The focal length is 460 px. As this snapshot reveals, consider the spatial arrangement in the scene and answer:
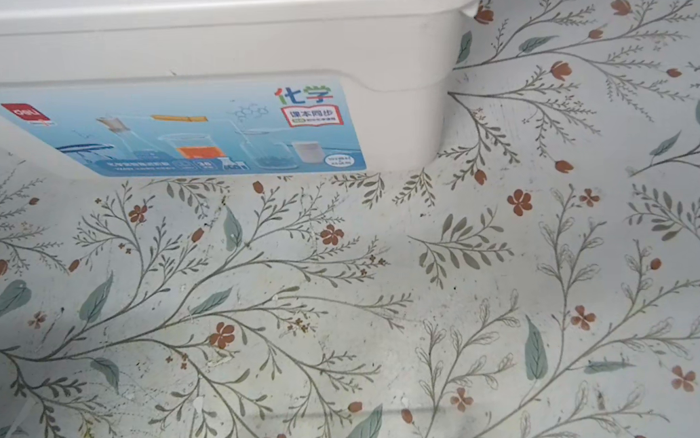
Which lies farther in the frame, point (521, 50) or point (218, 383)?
point (521, 50)

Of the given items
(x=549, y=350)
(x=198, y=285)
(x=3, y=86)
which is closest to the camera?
(x=3, y=86)

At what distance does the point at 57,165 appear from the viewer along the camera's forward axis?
0.324 meters

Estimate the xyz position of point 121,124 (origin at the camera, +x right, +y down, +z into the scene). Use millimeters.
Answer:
(-119, -46, 262)

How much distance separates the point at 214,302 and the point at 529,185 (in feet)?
0.720

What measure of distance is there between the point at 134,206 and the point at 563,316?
0.297 m

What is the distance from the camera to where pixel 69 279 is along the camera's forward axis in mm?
332

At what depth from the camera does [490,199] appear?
0.298 m

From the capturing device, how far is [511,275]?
27.8 centimetres

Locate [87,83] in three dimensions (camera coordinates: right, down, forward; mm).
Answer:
(-117, -57, 227)

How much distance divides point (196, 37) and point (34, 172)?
0.249 m

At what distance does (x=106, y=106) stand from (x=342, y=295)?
159 millimetres

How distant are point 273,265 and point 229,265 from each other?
0.096ft

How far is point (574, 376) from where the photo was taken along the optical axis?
0.824 ft

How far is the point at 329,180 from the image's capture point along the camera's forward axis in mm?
324

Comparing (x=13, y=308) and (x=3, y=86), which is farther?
(x=13, y=308)

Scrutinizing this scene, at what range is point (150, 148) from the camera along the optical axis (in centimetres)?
28.5

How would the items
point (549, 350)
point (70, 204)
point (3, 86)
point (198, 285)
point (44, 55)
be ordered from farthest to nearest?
point (70, 204) → point (198, 285) → point (549, 350) → point (3, 86) → point (44, 55)

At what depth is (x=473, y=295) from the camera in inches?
10.95

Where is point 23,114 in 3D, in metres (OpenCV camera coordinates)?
(-0.165, -0.050, 0.259)

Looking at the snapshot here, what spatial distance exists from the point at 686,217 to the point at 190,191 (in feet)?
1.098

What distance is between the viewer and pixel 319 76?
0.693 feet

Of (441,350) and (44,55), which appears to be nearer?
(44,55)
